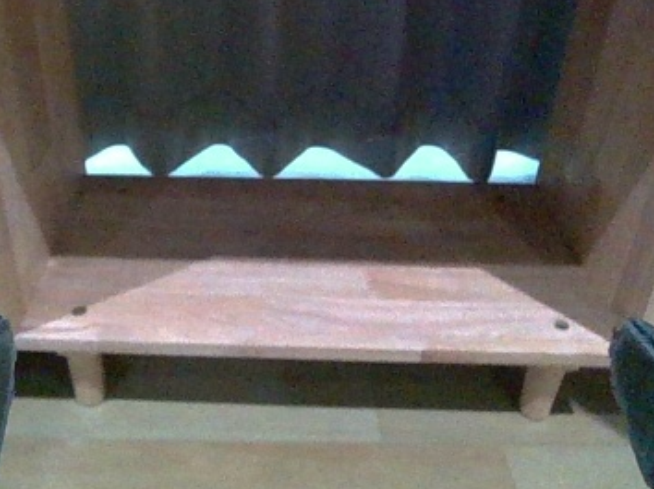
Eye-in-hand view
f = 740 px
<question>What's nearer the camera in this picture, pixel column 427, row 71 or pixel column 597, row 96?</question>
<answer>pixel column 597, row 96</answer>
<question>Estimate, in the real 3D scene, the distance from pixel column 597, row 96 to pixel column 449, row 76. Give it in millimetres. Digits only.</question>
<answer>172</answer>
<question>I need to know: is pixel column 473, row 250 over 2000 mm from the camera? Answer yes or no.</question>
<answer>No.</answer>
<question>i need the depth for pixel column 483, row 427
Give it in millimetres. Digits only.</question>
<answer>798</answer>
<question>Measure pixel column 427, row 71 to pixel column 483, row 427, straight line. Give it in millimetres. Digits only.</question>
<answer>388</answer>
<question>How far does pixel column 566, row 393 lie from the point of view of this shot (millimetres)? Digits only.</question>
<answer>847</answer>
